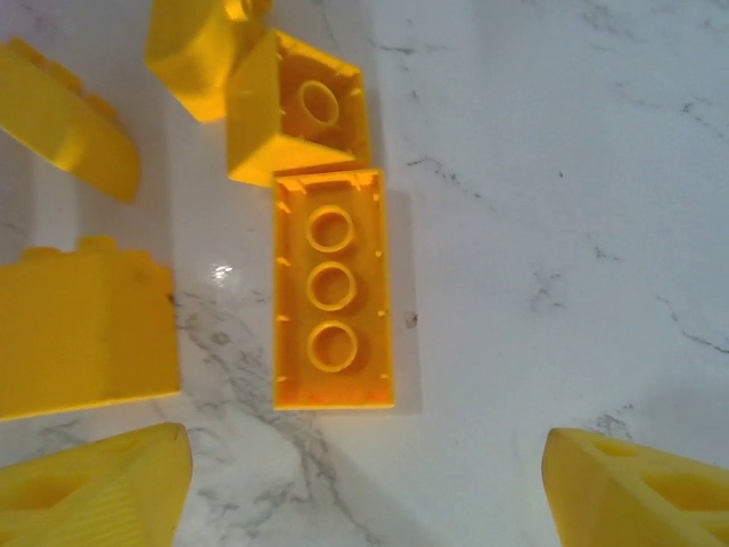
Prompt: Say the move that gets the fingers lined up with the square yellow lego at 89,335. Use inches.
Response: left 2.6 inches; up 0.6 inches

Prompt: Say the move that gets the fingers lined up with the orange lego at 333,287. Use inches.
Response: left 0.4 inches; up 0.7 inches

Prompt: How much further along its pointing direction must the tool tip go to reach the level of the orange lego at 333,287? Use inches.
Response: 1.6 inches

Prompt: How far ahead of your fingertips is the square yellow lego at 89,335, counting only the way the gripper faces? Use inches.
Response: 0.8 inches

